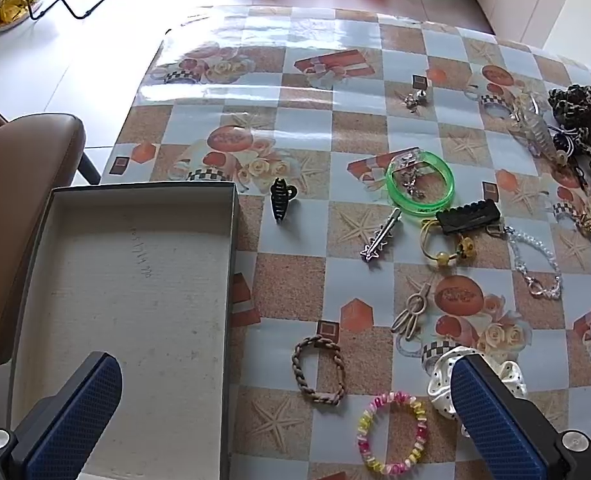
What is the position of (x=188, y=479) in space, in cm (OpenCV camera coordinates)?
(-9.1, 20.7, 28.8)

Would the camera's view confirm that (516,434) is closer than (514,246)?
Yes

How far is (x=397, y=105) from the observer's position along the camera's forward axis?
1.533ft

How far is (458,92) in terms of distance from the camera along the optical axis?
0.477 metres

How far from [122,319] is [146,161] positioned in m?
0.188

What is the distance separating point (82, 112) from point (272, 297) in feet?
4.123

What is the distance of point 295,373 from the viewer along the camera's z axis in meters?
0.332

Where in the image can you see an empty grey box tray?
(126, 317)

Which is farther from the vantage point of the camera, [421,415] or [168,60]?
[168,60]

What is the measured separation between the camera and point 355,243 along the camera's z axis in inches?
15.21

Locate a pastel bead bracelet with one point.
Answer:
(393,436)

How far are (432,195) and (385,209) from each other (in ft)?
0.190

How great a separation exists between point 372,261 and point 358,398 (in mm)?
131

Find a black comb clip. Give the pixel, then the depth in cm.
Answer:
[467,216], 39.4 cm

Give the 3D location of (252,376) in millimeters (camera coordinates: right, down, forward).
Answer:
(-38, 120, 332)

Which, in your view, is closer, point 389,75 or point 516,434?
point 516,434

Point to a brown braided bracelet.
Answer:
(319, 370)

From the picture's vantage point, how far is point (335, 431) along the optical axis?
311mm

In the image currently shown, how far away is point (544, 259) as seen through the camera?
37.8cm

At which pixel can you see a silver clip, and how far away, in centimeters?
(380, 235), 38.6 centimeters

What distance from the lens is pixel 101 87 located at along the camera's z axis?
4.213 feet

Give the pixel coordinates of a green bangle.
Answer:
(420,182)

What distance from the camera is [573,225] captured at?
397 mm
